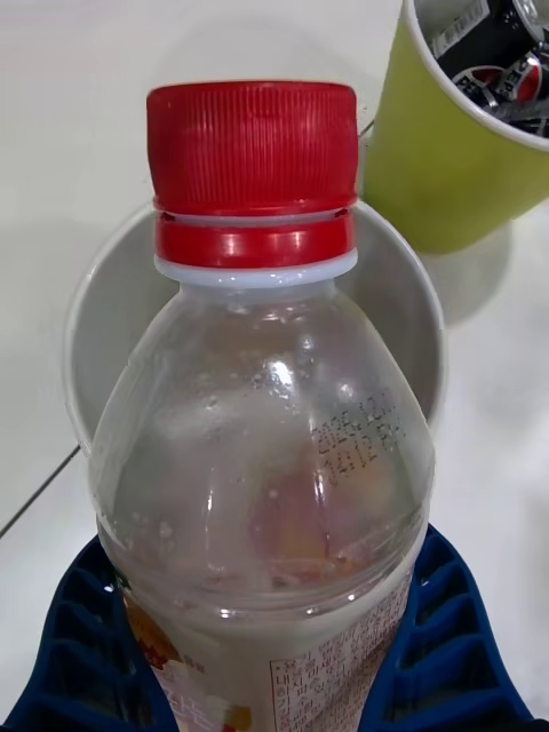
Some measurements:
Question: Guess how far point (451, 384) is from the lens. Measure in cm.
Answer: Estimated at 47.0 cm.

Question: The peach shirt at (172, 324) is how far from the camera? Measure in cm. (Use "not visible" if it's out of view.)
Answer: not visible

Question: How far apart, point to point, are point (459, 470) and point (56, 527)? Measure in cm.
Answer: I get 41.0 cm.

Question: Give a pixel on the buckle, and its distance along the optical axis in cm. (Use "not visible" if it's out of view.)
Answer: not visible

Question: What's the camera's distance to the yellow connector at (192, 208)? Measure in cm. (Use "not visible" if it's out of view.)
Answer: not visible

